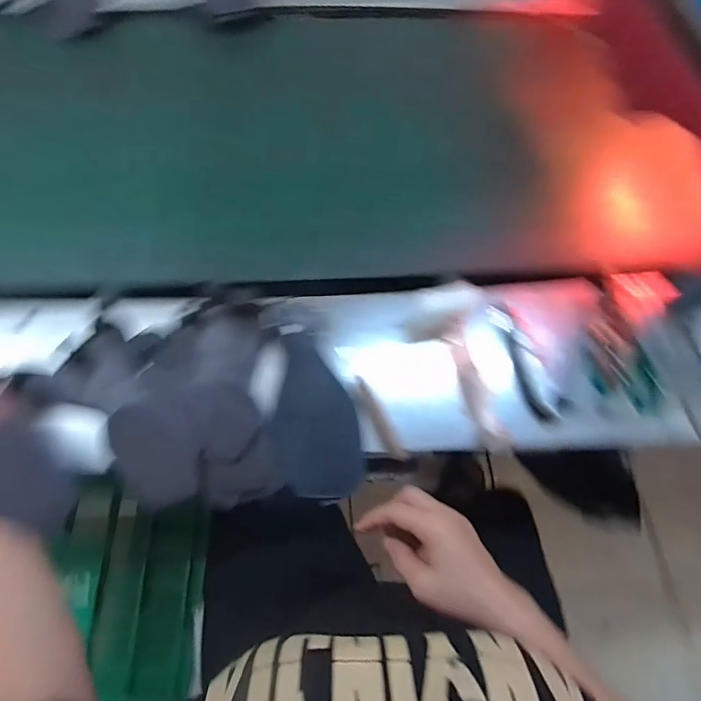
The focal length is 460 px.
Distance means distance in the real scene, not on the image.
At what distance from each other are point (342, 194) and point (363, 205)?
1.56 inches

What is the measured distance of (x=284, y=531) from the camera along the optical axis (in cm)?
58.3

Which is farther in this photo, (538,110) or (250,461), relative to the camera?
(538,110)

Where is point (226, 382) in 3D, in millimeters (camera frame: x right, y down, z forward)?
(-142, 34, 510)

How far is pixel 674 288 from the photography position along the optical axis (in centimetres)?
63.6

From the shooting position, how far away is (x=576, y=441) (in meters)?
0.561

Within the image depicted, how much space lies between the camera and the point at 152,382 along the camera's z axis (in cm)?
50.6

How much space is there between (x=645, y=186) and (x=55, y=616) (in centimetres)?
113.6

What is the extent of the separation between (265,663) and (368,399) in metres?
0.289

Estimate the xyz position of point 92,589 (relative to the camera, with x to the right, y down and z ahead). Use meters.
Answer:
(-0.369, 0.337, 0.641)

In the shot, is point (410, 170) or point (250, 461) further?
point (410, 170)

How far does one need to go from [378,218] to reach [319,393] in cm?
38.8

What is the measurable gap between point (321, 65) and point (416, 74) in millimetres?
150

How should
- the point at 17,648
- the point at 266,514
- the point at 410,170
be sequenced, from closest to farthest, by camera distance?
1. the point at 17,648
2. the point at 266,514
3. the point at 410,170

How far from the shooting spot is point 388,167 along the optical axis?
76.3 cm

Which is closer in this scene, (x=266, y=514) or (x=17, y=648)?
(x=17, y=648)

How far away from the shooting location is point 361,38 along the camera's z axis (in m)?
0.697

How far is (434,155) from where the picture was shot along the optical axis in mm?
747

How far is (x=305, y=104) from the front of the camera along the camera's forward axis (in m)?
0.724

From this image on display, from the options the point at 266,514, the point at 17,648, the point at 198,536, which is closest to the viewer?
the point at 17,648

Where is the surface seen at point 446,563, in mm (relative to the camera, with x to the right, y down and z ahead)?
(74, 169, 383)

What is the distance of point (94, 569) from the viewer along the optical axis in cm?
64.7

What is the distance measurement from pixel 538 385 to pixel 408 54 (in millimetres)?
537
